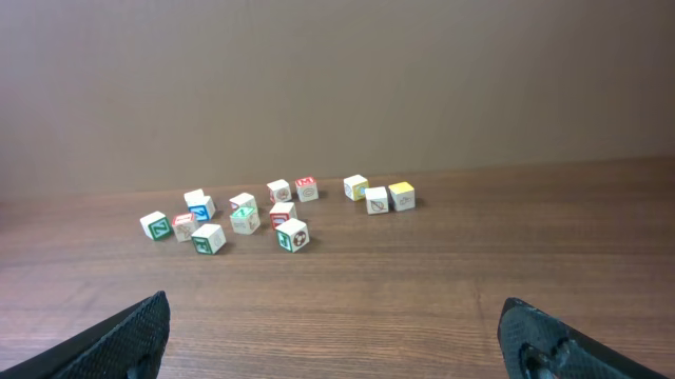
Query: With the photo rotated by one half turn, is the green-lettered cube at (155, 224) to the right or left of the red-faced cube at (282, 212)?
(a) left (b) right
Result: b
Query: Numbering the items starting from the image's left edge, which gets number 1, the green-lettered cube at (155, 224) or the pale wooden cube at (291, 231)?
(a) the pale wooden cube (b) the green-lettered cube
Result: b
